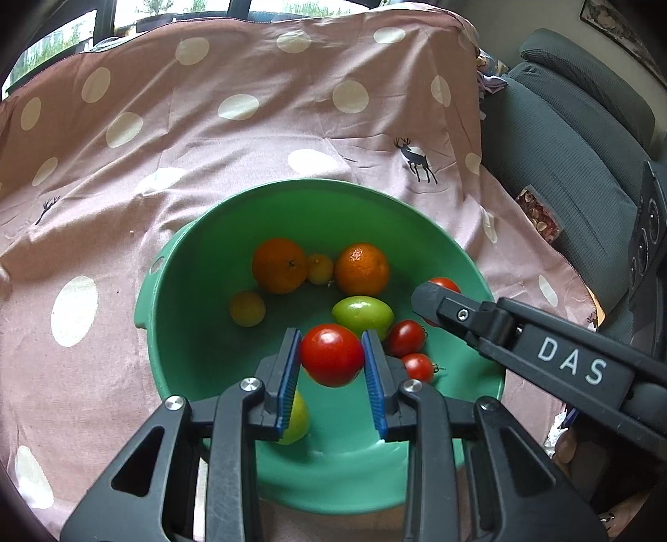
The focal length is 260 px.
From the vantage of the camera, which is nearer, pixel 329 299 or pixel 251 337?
pixel 251 337

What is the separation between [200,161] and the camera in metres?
0.272

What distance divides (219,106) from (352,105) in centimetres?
22.9

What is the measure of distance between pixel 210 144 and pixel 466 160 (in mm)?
480

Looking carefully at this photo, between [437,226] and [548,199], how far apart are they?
1.538 feet

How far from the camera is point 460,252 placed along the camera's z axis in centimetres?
17.3

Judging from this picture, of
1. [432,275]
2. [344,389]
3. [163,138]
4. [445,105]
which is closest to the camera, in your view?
[344,389]

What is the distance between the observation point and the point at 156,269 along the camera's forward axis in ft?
0.358

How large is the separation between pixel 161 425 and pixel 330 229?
178 millimetres

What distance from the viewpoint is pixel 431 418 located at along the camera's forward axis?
6.0 cm

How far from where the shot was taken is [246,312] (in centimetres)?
16.9

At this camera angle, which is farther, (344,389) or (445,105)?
(445,105)

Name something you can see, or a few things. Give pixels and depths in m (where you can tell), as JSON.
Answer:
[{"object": "pink cloth", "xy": [250, 146], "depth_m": 0.312}, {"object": "red tomato", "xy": [332, 355], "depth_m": 0.104}, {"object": "green bowl", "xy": [188, 334], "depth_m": 0.122}, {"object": "grey sofa", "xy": [584, 138]}, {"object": "green fruit", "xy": [363, 315], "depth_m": 0.178}]

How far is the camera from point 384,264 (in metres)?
0.198

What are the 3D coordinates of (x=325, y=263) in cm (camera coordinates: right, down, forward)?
(-0.7, -0.7, 20.4)

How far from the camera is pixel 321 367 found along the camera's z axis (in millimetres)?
105

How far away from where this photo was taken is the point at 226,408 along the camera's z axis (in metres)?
0.064

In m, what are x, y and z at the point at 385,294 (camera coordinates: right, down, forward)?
(0.044, 0.019, 0.219)
